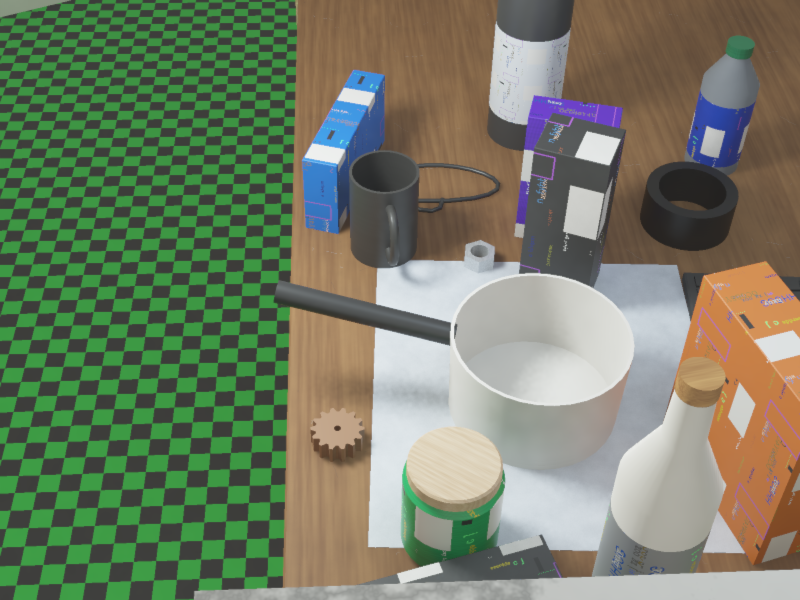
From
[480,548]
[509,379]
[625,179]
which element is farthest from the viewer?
[625,179]

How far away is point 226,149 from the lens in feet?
9.46

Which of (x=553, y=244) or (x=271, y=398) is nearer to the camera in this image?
(x=553, y=244)

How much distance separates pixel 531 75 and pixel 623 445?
48.0 centimetres

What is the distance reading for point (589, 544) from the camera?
39.73 inches

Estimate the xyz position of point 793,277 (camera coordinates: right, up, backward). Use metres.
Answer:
(0.428, 0.024, -1.242)

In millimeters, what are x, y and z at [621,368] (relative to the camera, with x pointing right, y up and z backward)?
(212, -65, -1091)

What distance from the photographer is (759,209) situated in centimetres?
134.7

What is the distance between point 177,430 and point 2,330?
48.6 centimetres

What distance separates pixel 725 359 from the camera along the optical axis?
965 millimetres

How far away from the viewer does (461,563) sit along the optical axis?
0.95 metres

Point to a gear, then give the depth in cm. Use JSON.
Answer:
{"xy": [337, 434], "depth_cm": 106.9}

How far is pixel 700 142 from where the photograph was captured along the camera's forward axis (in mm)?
1368

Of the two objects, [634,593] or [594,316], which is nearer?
[634,593]

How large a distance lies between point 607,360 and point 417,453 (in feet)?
0.90

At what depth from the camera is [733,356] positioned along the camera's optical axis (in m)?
0.95

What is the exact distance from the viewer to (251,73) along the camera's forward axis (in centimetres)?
313.3

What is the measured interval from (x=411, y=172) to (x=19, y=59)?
226.2 cm
